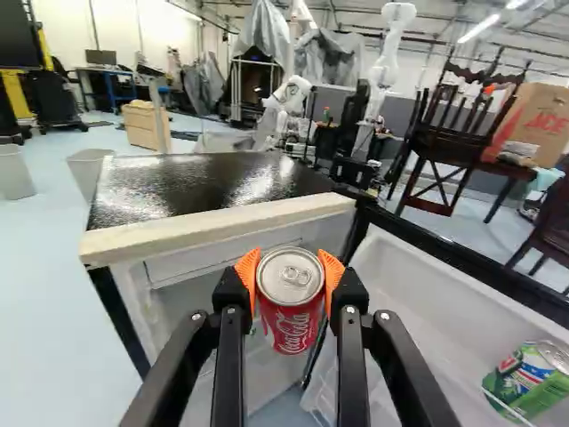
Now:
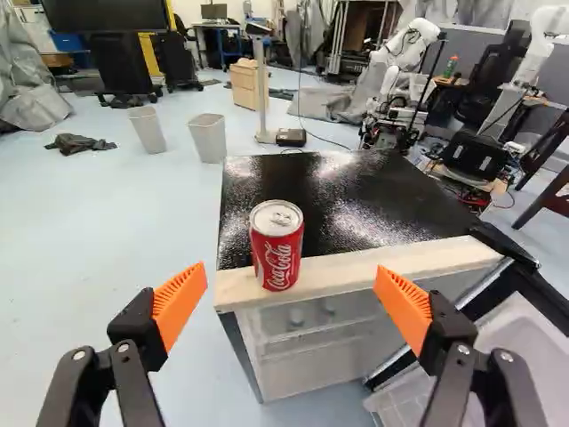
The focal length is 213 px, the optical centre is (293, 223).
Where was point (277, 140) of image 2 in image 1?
hidden
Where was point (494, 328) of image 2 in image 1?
[359, 251]
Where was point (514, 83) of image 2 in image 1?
[366, 120]
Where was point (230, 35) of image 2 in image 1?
[122, 80]
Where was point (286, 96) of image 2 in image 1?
[190, 137]
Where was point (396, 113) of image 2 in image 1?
[291, 147]
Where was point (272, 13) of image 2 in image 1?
[169, 66]
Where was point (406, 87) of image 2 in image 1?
[297, 129]
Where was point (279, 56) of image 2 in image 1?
[180, 104]
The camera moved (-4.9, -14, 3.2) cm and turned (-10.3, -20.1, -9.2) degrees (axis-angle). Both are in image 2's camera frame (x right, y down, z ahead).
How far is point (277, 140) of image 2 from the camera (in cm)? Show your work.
Same point in image 1: hidden, so can't triangulate
Depth ≈ 244.4 cm
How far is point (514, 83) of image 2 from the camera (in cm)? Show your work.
Same point in image 1: (366, 120)
Lens distortion: too large to triangulate
Depth ≈ 123.3 cm
